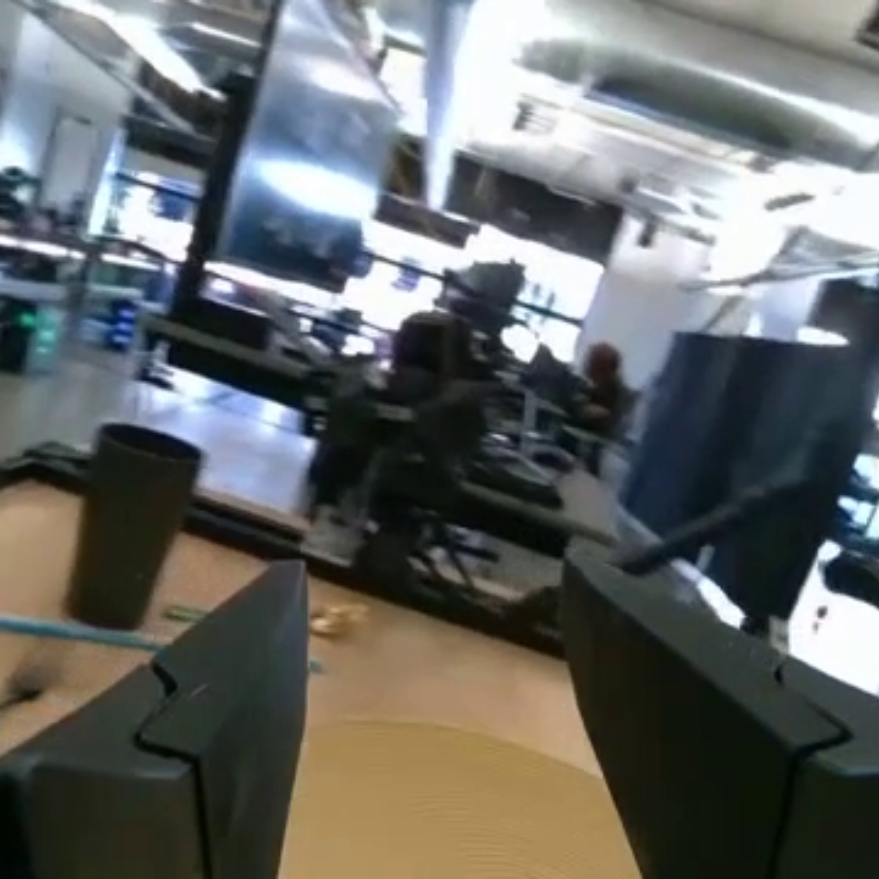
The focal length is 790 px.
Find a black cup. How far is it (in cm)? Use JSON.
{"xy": [145, 467], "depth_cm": 51.7}
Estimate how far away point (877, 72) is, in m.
3.802
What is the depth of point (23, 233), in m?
5.040
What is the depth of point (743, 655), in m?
0.074
